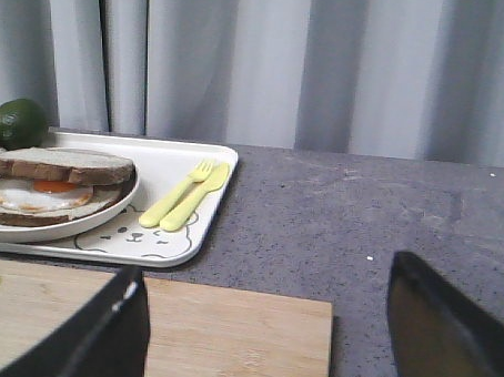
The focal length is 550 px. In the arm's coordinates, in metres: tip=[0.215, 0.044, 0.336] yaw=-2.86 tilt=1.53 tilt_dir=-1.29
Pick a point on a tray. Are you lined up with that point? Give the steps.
Tray: pixel (121, 241)
Going straight down, the gripper lands: below the image
Gap right in the image ~ -0.146 m
Gap up in the image ~ 0.363 m
Image right, in the arm's axes = (cos(yaw), sin(yaw)) = (cos(-2.86), sin(-2.86)) = (-0.961, -0.278)
Image up, in the arm's axes = (-sin(yaw), cos(yaw)) = (0.278, -0.961)
Move = gap right * image right + gap up * image up = -0.146 * (-0.961, -0.278) + 0.363 * (0.278, -0.961) = (0.241, -0.308) m
New position = tip + move = (0.215, 0.044) + (0.241, -0.308) = (0.456, -0.264) m
Distance to move = sqrt(0.241**2 + (-0.308)**2) = 0.391 m
Lined up (within 0.02 m)? 0.391 >= 0.02, so no
